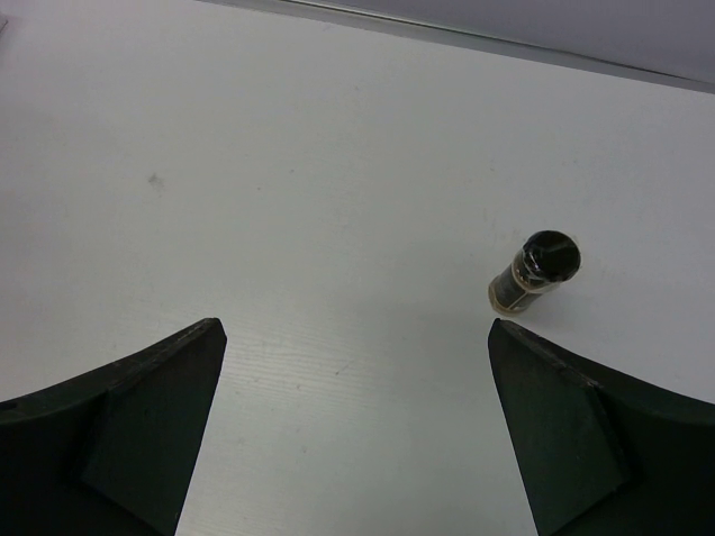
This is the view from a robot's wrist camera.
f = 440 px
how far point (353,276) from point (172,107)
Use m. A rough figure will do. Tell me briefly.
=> The straight-line distance between point (353,276) and point (172,107) is 0.28 m.
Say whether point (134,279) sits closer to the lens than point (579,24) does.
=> Yes
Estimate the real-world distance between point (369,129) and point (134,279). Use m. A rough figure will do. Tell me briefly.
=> In the real scene, point (369,129) and point (134,279) are separated by 0.28 m, point to point.
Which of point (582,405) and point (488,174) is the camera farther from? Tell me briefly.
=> Of point (582,405) and point (488,174), the more remote from the camera is point (488,174).
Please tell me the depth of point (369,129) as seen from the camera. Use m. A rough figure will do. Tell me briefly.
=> Looking through the camera, point (369,129) is about 0.48 m away.
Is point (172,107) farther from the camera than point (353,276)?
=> Yes
